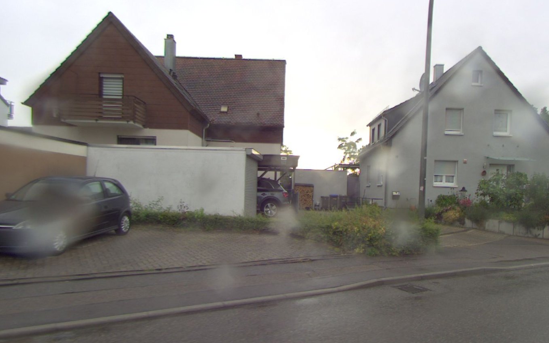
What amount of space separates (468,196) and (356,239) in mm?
14080

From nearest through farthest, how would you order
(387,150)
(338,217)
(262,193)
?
1. (338,217)
2. (262,193)
3. (387,150)

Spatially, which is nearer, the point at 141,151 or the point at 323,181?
the point at 141,151

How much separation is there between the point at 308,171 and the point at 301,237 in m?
16.9

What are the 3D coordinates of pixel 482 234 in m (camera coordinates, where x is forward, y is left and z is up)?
(14.21, -7.60, -2.21)

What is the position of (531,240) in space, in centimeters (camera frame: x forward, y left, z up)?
(1321, -879, -227)

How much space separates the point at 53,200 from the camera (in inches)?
316

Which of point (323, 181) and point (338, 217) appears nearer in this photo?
point (338, 217)

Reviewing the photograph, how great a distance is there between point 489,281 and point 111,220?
27.5ft

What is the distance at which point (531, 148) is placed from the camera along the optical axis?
20459 mm

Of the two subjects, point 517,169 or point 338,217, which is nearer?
point 338,217

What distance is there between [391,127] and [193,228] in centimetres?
1379

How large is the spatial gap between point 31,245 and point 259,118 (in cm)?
1700

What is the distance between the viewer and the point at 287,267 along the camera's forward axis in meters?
7.31

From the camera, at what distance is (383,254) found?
9031 millimetres

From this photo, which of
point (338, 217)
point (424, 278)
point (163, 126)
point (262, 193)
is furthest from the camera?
point (163, 126)

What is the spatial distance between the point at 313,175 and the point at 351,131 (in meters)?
10.0

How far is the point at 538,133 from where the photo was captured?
806 inches

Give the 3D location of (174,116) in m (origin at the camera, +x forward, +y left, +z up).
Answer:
(18.90, 4.62, 2.44)

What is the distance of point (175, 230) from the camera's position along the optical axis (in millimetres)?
10893

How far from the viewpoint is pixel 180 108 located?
18.9 m

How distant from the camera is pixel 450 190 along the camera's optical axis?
67.5ft

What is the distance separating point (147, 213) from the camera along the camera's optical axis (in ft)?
39.7
